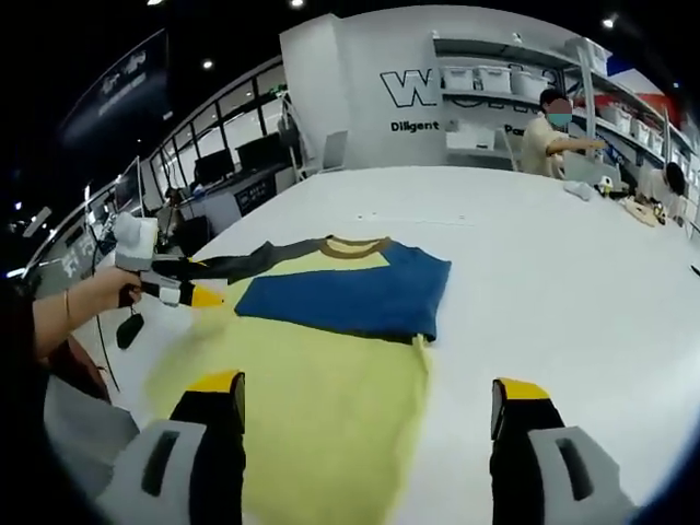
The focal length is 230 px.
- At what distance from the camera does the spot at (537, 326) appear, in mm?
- It's roughly 182 millimetres from the lens.
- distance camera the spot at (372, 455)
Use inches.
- Its depth is about 4.6 inches.
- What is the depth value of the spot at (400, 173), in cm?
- 59.4 centimetres, roughly.
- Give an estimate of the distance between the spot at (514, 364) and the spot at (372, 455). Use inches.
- Approximately 5.5 inches.
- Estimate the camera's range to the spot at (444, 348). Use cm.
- 18.2 centimetres from the camera.
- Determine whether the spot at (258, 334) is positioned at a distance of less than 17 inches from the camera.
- yes
